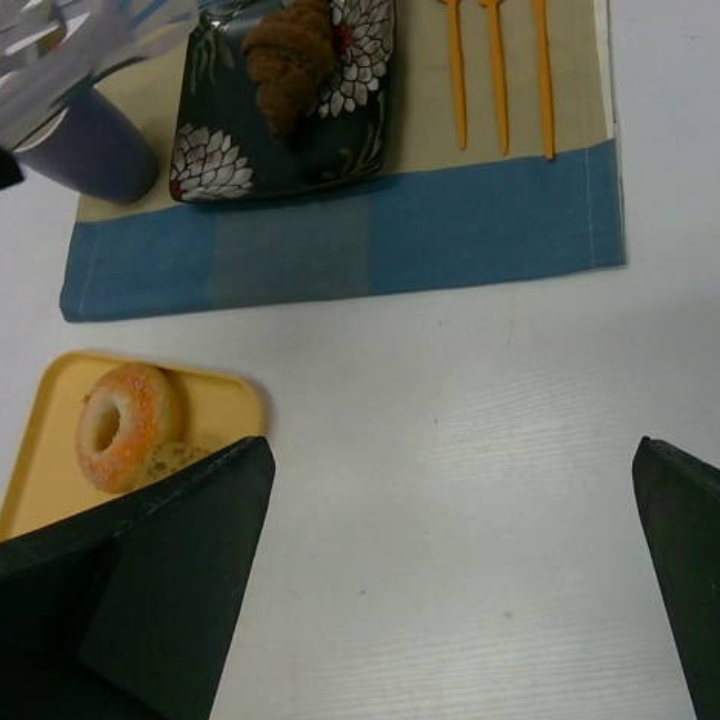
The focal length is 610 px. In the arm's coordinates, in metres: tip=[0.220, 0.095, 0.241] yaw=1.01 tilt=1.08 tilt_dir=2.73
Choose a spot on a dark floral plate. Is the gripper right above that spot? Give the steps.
Dark floral plate: pixel (339, 146)
Where the gripper would land: (559, 477)
Gap right in the image ≈ -0.157 m
Gap up in the image ≈ 0.251 m
Image right, in the arm's axes = (cos(yaw), sin(yaw)) = (cos(1.01), sin(1.01)) = (0.532, 0.847)
Image up, in the arm's axes = (-sin(yaw), cos(yaw)) = (-0.847, 0.532)
Move = gap right × image right + gap up × image up = -0.157 × (0.532, 0.847) + 0.251 × (-0.847, 0.532) = (-0.296, 0.001) m
Goal = tip + move = (0.220, 0.095) + (-0.296, 0.001) = (-0.076, 0.096) m
Length of the move = √((-0.296)² + 0.001²) = 0.296 m
Lined up (within 0.02 m)? 0.296 ≥ 0.02, so no
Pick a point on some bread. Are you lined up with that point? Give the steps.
Bread: pixel (288, 62)
Where the gripper would land: (559, 477)
Gap right in the image ≈ -0.189 m
Gap up in the image ≈ 0.312 m
Image right, in the arm's axes = (cos(yaw), sin(yaw)) = (cos(1.01), sin(1.01)) = (0.532, 0.847)
Image up, in the arm's axes = (-sin(yaw), cos(yaw)) = (-0.847, 0.532)
Move = gap right × image right + gap up × image up = -0.189 × (0.532, 0.847) + 0.312 × (-0.847, 0.532) = (-0.365, 0.006) m
Goal = tip + move = (0.220, 0.095) + (-0.365, 0.006) = (-0.145, 0.101) m
Length of the move = √((-0.365)² + 0.006²) = 0.365 m
Lined up (within 0.02 m)? 0.365 ≥ 0.02, so no
